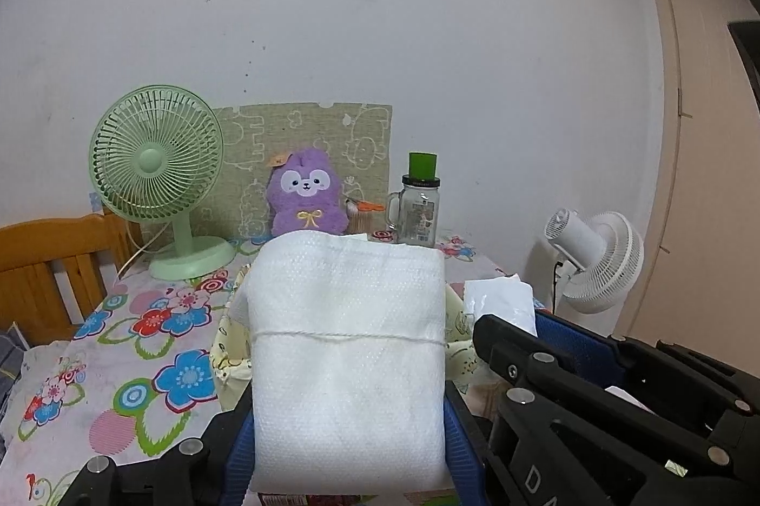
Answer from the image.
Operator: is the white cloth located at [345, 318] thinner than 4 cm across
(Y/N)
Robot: N
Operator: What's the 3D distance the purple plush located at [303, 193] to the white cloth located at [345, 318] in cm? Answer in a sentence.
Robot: Taking depth into account, the purple plush located at [303, 193] and the white cloth located at [345, 318] are 50.7 cm apart.
